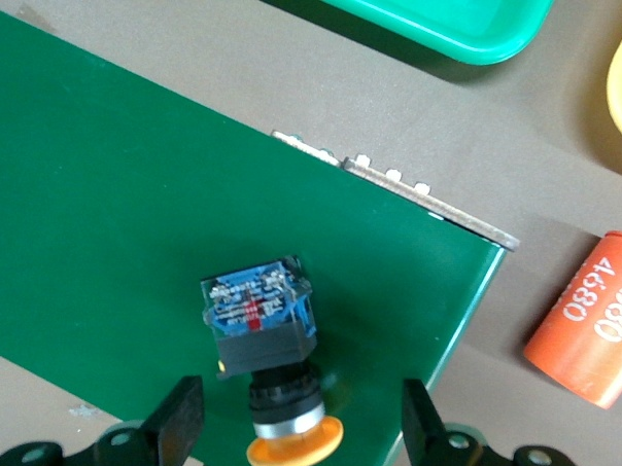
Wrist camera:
1. If the yellow-orange-capped button seen at <263, 339> and the dark green belt seen at <123, 195> were packed into a tray keeping their left-to-right order from the photo, which end would the yellow-orange-capped button seen at <263, 339> go in, left or right? Answer in JSON.
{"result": "right"}
2. With zero at the image's left edge, would a horizontal ruler reading at the dark green belt seen at <123, 195> exceed one at the yellow-orange-capped button seen at <263, 339>? Answer in JSON.
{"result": "no"}
3. If each object's y is its pixel distance from the top edge of the image, which is farther from zero, the yellow-orange-capped button seen at <263, 339> or the dark green belt seen at <123, 195>? Answer in JSON.
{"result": "the yellow-orange-capped button"}
4. In standard image coordinates, where y grows downward, which of the yellow-orange-capped button seen at <263, 339> or the dark green belt seen at <123, 195> has the larger y value? Answer in JSON.
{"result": "the yellow-orange-capped button"}
